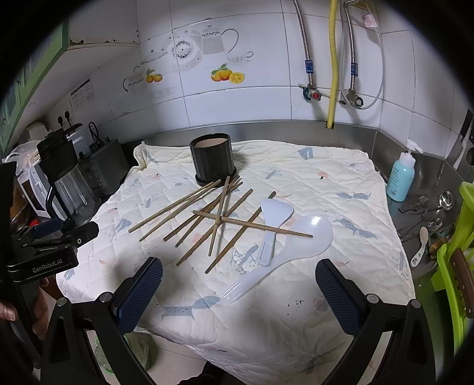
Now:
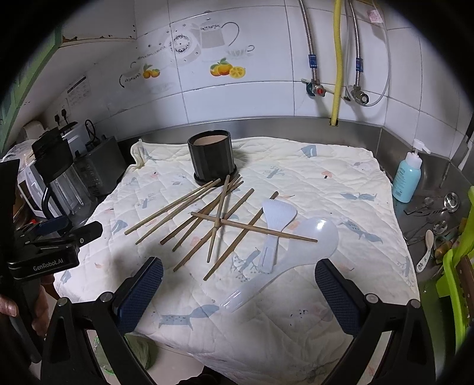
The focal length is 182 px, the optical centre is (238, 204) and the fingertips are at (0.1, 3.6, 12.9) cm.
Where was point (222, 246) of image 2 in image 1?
[222, 242]
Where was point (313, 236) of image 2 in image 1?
[309, 232]
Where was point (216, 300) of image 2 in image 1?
[217, 292]
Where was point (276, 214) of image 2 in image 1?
[274, 212]
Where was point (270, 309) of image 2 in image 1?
[268, 299]
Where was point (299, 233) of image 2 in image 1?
[295, 229]
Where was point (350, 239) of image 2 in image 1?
[344, 235]
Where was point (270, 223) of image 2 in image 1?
[268, 220]
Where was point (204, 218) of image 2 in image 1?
[205, 216]
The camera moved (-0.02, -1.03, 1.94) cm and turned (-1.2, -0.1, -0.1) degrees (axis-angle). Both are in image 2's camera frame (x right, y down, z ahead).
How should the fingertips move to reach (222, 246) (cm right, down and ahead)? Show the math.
Same point in image 1: (222, 242)
Lens distortion: small
Corrected for the turn = (222, 242) rotated by (1.2, 0.1, 0.1) degrees = (222, 238)
Parallax in y = 238 - 246 = -8 px, too small to triangulate
Estimated depth ≈ 29.7 cm
Right of the camera ≈ -2.7 cm
Down from the camera ≈ 7.1 cm
Offset = (right, down, depth) - fingertips = (-2.7, 7.1, 29.7) - (0.1, 3.6, 12.9) = (-2.8, 3.5, 16.8) cm
Between the fingers? no
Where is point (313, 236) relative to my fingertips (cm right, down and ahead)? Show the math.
Same point in image 1: (309, 232)
Lens distortion: small
Corrected for the turn = (309, 232) rotated by (1.2, 0.1, 0.1) degrees = (309, 228)
Parallax in y = 228 - 236 = -8 px, too small to triangulate
Estimated depth ≈ 27.1 cm
Right of the camera ≈ 12.1 cm
Down from the camera ≈ 5.2 cm
Offset = (right, down, depth) - fingertips = (12.1, 5.2, 27.1) - (0.1, 3.6, 12.9) = (12.0, 1.6, 14.2) cm
Between the fingers? no
